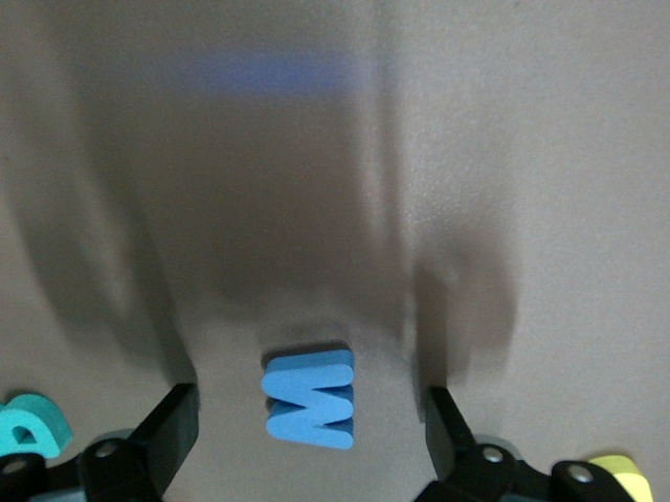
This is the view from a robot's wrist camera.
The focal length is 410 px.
If the arm slides the blue letter at (308, 398) to the right in the image, does that move it toward or away from the teal letter at (25, 423)?
A: away from
B: toward
=> A
If one person said the blue letter at (308, 398) is left of the teal letter at (25, 423) and another said the teal letter at (25, 423) is left of the blue letter at (308, 398), which claim would be right, the second claim or the first claim?
A: the second claim
B: the first claim
=> A
